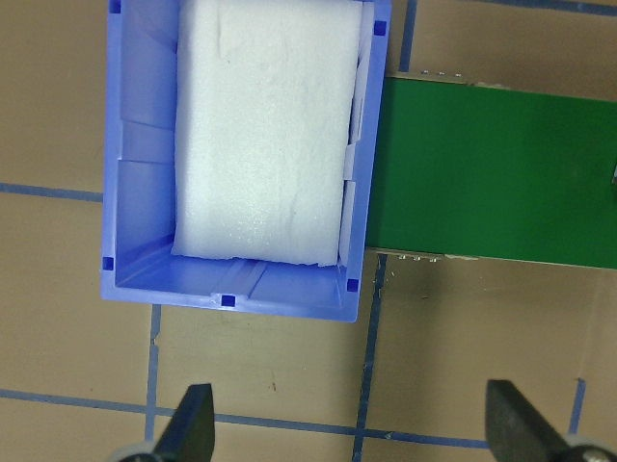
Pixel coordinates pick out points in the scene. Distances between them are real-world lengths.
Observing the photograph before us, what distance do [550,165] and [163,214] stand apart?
357 mm

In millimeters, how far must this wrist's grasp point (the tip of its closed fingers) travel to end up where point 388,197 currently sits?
259

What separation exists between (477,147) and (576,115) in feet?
0.289

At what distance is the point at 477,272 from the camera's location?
0.479m

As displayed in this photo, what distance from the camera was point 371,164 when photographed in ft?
1.077

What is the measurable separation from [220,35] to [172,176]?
14.2 centimetres

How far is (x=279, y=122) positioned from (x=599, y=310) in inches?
15.60

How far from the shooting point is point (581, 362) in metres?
0.492

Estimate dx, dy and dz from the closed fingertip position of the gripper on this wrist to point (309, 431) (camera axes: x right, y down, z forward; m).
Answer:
(-0.014, 0.168, 0.346)

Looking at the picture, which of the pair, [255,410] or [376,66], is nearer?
[376,66]

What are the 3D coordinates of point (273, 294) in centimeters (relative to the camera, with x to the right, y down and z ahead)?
(-3.1, 5.0, 36.3)

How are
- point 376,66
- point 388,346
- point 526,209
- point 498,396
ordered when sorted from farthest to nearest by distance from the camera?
point 388,346, point 526,209, point 376,66, point 498,396

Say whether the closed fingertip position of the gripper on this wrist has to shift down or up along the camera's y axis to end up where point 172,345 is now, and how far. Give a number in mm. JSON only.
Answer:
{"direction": "down", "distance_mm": 67}

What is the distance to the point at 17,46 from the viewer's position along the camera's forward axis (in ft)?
1.487

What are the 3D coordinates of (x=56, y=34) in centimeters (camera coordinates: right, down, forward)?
(-25.8, -20.2, 45.1)

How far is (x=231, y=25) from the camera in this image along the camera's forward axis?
1.375 ft

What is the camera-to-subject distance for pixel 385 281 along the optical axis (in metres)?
0.481

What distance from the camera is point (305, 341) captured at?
0.492m

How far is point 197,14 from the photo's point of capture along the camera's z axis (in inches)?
16.49

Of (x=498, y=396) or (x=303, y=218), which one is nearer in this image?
(x=498, y=396)

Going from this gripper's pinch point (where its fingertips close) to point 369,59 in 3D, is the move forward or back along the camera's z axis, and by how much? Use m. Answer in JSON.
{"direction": "forward", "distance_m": 0.161}

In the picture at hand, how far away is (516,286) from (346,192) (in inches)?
8.54

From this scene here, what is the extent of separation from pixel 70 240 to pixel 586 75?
56.3 centimetres

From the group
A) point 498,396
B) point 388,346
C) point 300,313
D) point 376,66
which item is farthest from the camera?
point 388,346

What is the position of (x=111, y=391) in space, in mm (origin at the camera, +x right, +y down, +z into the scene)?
(-225, 179, 503)

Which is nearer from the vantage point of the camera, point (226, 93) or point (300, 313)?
point (300, 313)

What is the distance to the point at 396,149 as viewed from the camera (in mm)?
393
